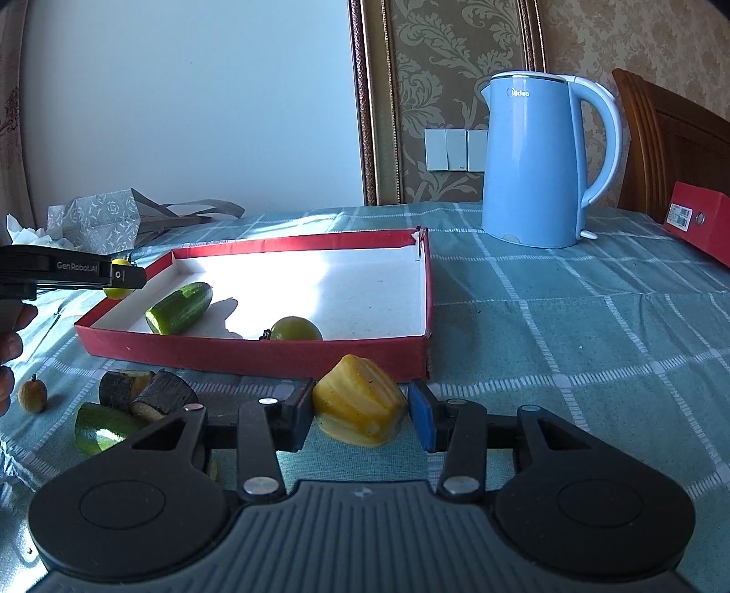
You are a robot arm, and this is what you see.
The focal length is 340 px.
Operator: Range to the blue kettle at pixel x=536, y=202? Tell me briefly.
Robot: The distance from the camera to the blue kettle at pixel x=536, y=202 is 38.0 cm.
Operator: how wide would u say the yellow fruit at pixel x=358, y=402 is
Tell me briefly.
Robot: For the yellow fruit at pixel x=358, y=402, the width is 3.5 cm.
